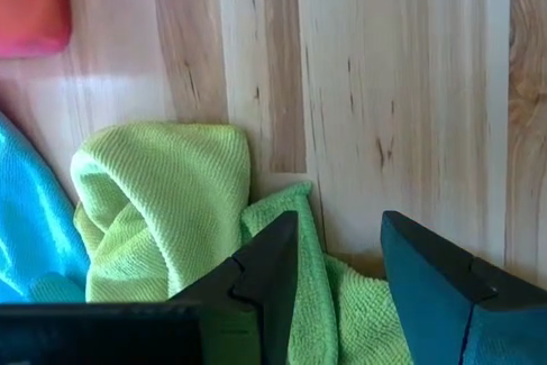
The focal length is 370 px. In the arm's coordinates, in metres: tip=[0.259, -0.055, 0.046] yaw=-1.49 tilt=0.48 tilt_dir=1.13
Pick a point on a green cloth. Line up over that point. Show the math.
Green cloth: at (161, 173)
Going straight down, the gripper lands at: (389, 194)
Gap right in the image ≈ -0.099 m
Gap up in the image ≈ 0.009 m
Image right, in the arm's axes = (cos(yaw), sin(yaw)) = (cos(-1.49), sin(-1.49)) = (0.081, -0.997)
Image up, in the arm's axes = (-sin(yaw), cos(yaw)) = (0.997, 0.081)
Move = gap right * image right + gap up * image up = -0.099 * (0.081, -0.997) + 0.009 * (0.997, 0.081) = (0.001, 0.099) m
Target = tip + move = (0.259, -0.055) + (0.001, 0.099) = (0.260, 0.044) m
Length of the move = sqrt(0.001^2 + 0.099^2) = 0.099 m
Lined up to begin with (within 0.02 m)? 0.099 >= 0.02, so no
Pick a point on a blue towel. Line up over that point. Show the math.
Blue towel: at (38, 263)
Going straight down, the gripper lands at: (389, 194)
Gap right in the image ≈ -0.253 m
Gap up in the image ≈ -0.069 m
Image right, in the arm's axes = (cos(yaw), sin(yaw)) = (cos(-1.49), sin(-1.49)) = (0.081, -0.997)
Image up, in the arm's axes = (-sin(yaw), cos(yaw)) = (0.997, 0.081)
Move = gap right * image right + gap up * image up = -0.253 * (0.081, -0.997) + (-0.069) * (0.997, 0.081) = (-0.089, 0.247) m
Target = tip + move = (0.259, -0.055) + (-0.089, 0.247) = (0.170, 0.192) m
Length of the move = sqrt((-0.089)^2 + 0.247^2) = 0.263 m
Lined up to begin with (within 0.02 m)? 0.263 >= 0.02, so no
